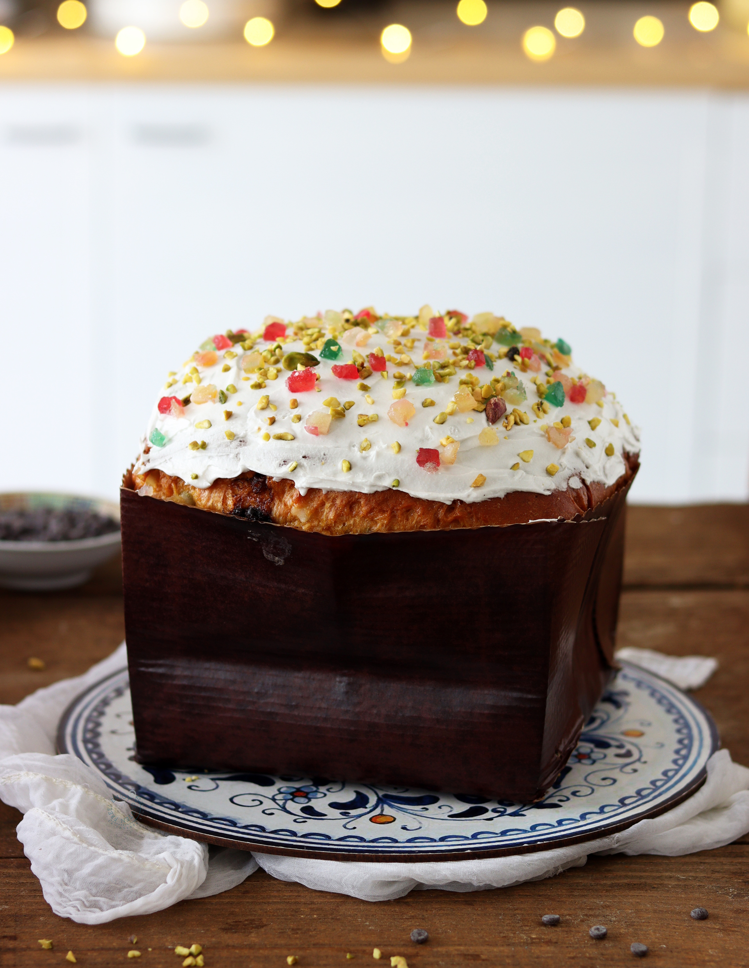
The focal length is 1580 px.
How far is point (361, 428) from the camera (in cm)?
62.9
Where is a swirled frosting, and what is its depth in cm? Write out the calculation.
Pixel: (389, 410)
Edge pixels: (161, 403), (625, 414)
Size in the image = √((625 − 161)² + (414 − 403)²) = 464 px
Real size ≈ 19.0 cm
Depth = focal length × real size / size in the image = 1580 × 19.0 / 464 = 64.7 cm
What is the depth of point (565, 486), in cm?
63.4
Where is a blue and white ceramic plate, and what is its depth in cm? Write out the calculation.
Pixel: (411, 823)
Edge pixels: (63, 750), (701, 774)
Size in the image = √((701 − 63)² + (774 − 750)²) = 638 px
Real size ≈ 26.0 cm
Depth = focal length × real size / size in the image = 1580 × 26.0 / 638 = 64.4 cm
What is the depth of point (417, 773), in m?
0.648
